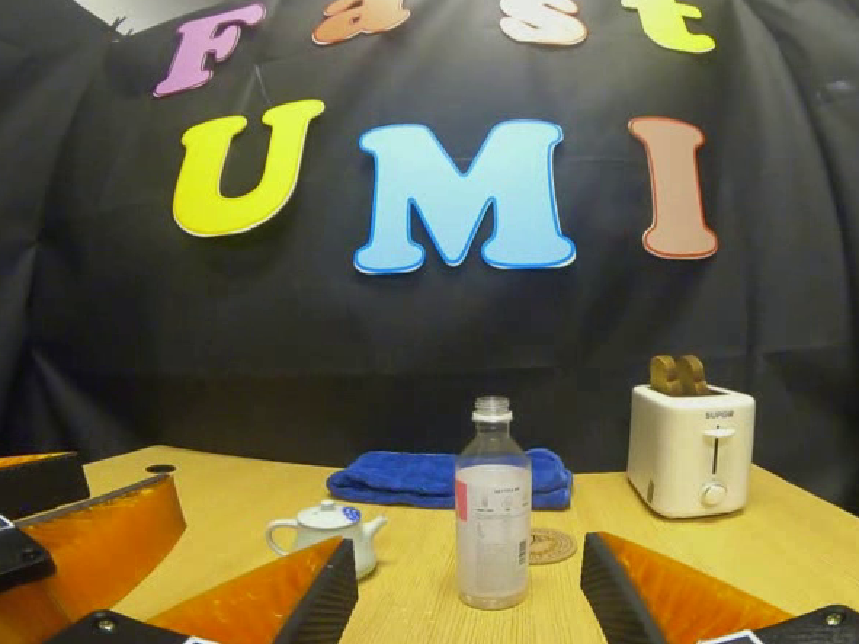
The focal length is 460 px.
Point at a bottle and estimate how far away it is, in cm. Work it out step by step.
Pixel: (490, 465)
Edge pixels: (455, 502), (531, 502)
Size in pixels = 531 - 455 = 76 px
Physical size ≈ 5.5 cm
Distance from the camera = focal length · physical size / size in pixels = 460 · 5.5 / 76 = 33.3 cm
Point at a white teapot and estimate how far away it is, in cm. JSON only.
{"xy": [327, 519], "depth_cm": 35.5}
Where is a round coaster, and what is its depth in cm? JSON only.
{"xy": [548, 548], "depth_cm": 42.1}
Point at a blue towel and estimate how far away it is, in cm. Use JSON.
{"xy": [385, 476], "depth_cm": 59.8}
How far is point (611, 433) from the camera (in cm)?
70.1
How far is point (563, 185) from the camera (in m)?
0.726
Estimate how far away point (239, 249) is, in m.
0.741
